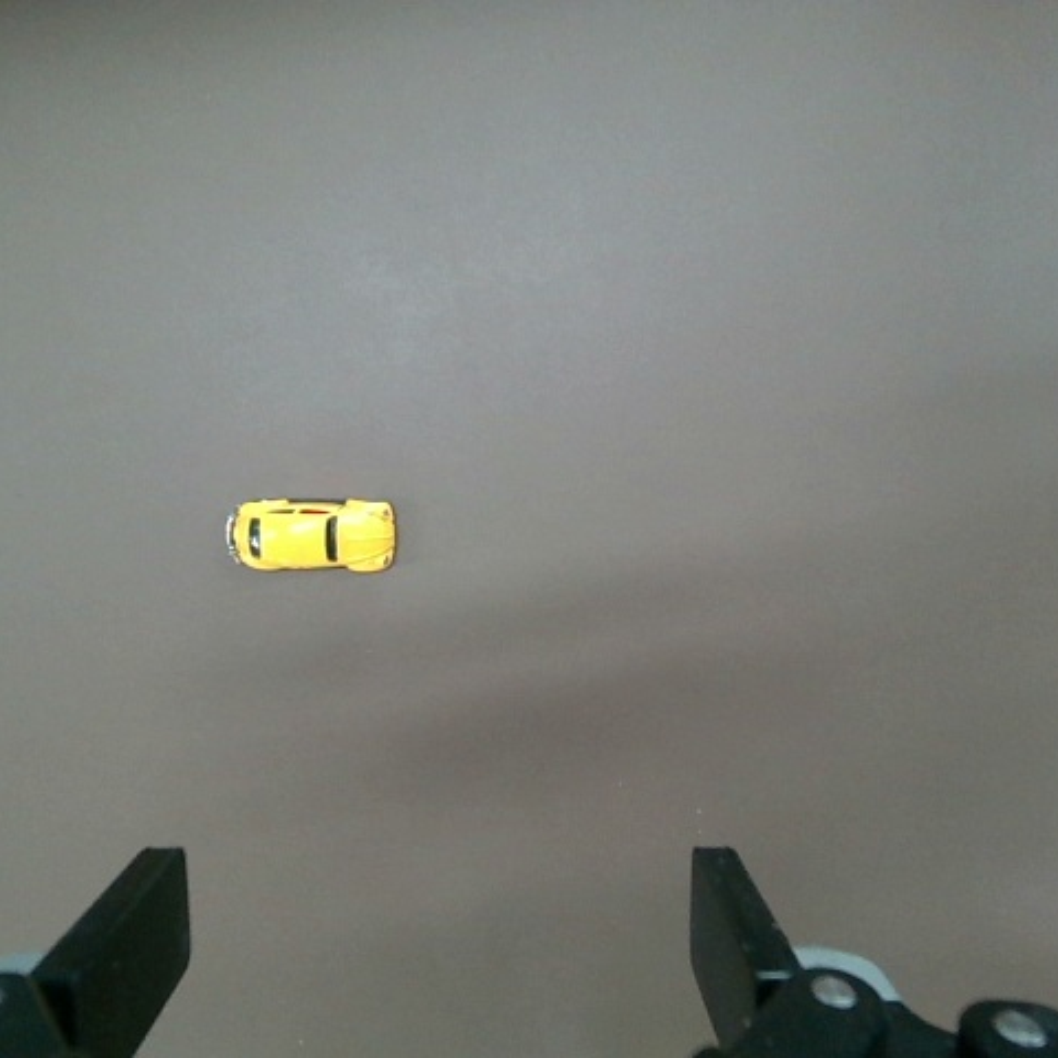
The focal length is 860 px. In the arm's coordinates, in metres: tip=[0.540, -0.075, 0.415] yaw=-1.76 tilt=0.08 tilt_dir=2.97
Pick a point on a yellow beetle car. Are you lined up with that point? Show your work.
Yellow beetle car: pixel (272, 534)
Going straight down, the gripper lands at: (480, 524)
Gap right in the image ≈ -0.134 m
Gap up in the image ≈ 0.002 m
Image right, in the arm's axes = (cos(yaw), sin(yaw)) = (cos(-1.76), sin(-1.76)) = (-0.188, -0.982)
Image up, in the arm's axes = (-sin(yaw), cos(yaw)) = (0.982, -0.188)
Move = gap right × image right + gap up × image up = -0.134 × (-0.188, -0.982) + 0.002 × (0.982, -0.188) = (0.027, 0.131) m
Target = tip + move = (0.540, -0.075) + (0.027, 0.131) = (0.567, 0.056) m
Length of the move = √(0.027² + 0.131²) = 0.134 m
Lined up (within 0.02 m)? 0.134 ≥ 0.02, so no
